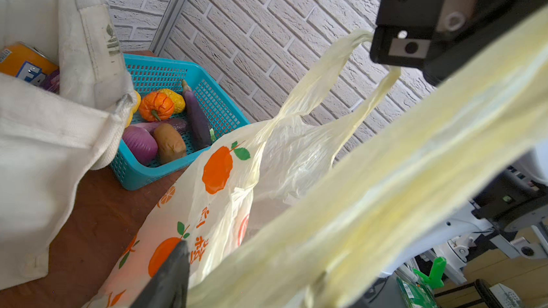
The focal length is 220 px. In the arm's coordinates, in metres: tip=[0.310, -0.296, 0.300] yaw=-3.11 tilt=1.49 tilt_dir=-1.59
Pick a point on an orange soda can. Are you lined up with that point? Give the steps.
Orange soda can: pixel (19, 61)
Spot straight below the gripper: (247, 250)
Offset right in the picture ≈ -0.255 m
Offset up in the picture ≈ 0.241 m
Picture right, in the arm's axes = (cos(yaw), sin(yaw)) = (cos(-3.11), sin(-3.11)) = (-1.000, -0.032)
Picture up, in the arm's axes = (-sin(yaw), cos(yaw)) = (0.032, -1.000)
Move = offset right × picture right + offset up × picture up = -0.255 × (-1.000, -0.032) + 0.241 × (0.032, -1.000) = (0.263, -0.233) m
Target = tip + move = (0.310, -0.296) + (0.263, -0.233) = (0.573, -0.529) m
Distance to move = √(0.263² + (-0.233)²) = 0.351 m
Lined up (within 0.02 m)? 0.351 ≥ 0.02, so no
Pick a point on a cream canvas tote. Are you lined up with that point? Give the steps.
Cream canvas tote: pixel (9, 139)
Spot straight below the gripper: (247, 250)
Offset right in the picture ≈ -0.133 m
Offset up in the picture ≈ 0.064 m
Picture right, in the arm's axes = (cos(yaw), sin(yaw)) = (cos(-3.11), sin(-3.11)) = (-1.000, -0.032)
Picture up, in the arm's axes = (-sin(yaw), cos(yaw)) = (0.032, -1.000)
Move = offset right × picture right + offset up × picture up = -0.133 × (-1.000, -0.032) + 0.064 × (0.032, -1.000) = (0.135, -0.060) m
Target = tip + move = (0.310, -0.296) + (0.135, -0.060) = (0.445, -0.356) m
Distance to move = √(0.135² + (-0.060)²) = 0.148 m
Lined up (within 0.02 m)? 0.148 ≥ 0.02, so no
